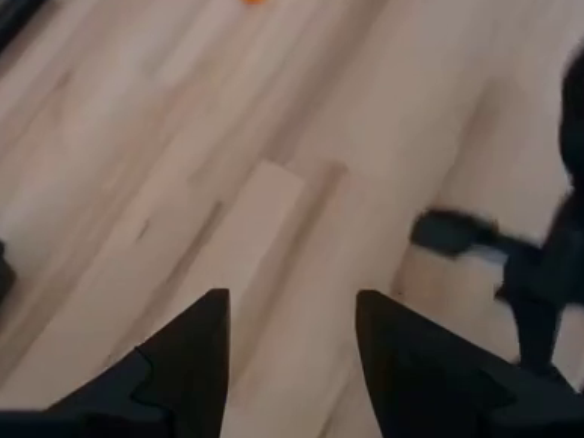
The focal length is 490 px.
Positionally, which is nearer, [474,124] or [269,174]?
[269,174]

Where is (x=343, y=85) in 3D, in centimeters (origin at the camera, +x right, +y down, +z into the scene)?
(4.3, -11.3, 42.3)

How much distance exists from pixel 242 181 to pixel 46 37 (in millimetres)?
227

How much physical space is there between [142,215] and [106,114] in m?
0.098

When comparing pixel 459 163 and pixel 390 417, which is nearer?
pixel 390 417

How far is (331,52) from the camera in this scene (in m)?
0.434

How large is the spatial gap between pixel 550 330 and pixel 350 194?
180 mm

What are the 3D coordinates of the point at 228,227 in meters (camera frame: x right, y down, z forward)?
(-0.049, 0.006, 0.373)

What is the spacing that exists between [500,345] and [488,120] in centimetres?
18.4

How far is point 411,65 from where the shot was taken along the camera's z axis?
43.4cm

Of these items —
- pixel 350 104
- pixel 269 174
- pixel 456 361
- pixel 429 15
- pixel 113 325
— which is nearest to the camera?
pixel 456 361

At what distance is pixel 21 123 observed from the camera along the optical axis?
39.2 cm

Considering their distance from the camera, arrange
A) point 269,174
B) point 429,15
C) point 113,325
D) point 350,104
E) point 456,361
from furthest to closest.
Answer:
point 429,15 > point 350,104 > point 269,174 > point 113,325 > point 456,361

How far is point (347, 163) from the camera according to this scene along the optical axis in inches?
15.64

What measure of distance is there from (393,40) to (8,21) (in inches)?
13.32

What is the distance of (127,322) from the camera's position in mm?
343

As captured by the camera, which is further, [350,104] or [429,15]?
[429,15]

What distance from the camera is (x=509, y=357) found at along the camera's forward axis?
1.158 ft

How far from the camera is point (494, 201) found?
1.292 ft

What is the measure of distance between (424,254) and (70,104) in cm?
31.3

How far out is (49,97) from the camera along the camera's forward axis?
0.402 m

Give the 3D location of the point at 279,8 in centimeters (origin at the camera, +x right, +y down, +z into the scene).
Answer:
(-1.2, -19.1, 44.8)

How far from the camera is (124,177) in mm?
382
